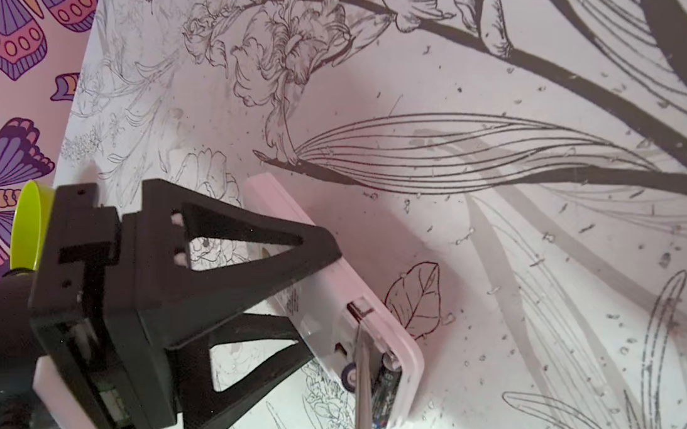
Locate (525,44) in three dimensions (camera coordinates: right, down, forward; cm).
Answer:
(7.3, -6.2, 17.2)

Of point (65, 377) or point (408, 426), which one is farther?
point (408, 426)

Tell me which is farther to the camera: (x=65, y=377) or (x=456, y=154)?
(x=456, y=154)

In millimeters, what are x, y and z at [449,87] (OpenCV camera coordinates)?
(48, -52, 193)

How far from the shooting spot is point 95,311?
5.39 inches

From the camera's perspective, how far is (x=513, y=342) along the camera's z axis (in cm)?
15.7

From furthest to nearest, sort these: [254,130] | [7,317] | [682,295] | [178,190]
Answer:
[254,130], [178,190], [7,317], [682,295]

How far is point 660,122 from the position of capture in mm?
137

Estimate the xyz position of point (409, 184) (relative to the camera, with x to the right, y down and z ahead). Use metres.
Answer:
(0.031, -0.013, 0.200)

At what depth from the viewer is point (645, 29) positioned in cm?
14.4

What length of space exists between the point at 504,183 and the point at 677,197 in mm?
57

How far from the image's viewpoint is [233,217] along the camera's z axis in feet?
0.59

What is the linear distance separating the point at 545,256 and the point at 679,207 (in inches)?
1.68

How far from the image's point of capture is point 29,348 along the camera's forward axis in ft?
0.47

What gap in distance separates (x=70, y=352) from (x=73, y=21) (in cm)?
59.5

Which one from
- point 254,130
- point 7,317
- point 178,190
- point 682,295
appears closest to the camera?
point 682,295

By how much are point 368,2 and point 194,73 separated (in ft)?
0.58

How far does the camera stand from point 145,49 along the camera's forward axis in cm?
42.9

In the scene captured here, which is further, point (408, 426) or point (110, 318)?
point (408, 426)

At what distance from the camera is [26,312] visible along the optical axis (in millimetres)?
148

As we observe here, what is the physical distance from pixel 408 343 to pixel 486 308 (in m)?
0.04

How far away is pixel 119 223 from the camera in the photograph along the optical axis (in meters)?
0.16

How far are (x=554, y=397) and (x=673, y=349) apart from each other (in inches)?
1.59
